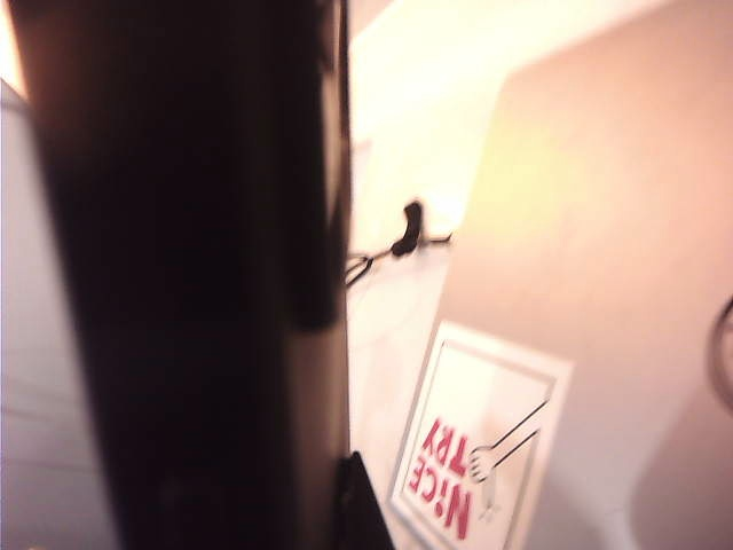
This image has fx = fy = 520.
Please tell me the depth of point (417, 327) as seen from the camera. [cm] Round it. The depth is 34 cm.
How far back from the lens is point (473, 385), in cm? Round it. 24 cm from the camera.
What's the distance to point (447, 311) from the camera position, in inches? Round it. Somewhere near 11 in.
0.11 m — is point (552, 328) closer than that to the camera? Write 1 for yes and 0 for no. 0
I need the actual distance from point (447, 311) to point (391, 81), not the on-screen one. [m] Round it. Around 0.32 m.
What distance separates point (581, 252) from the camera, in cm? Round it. Roughly 20 cm.
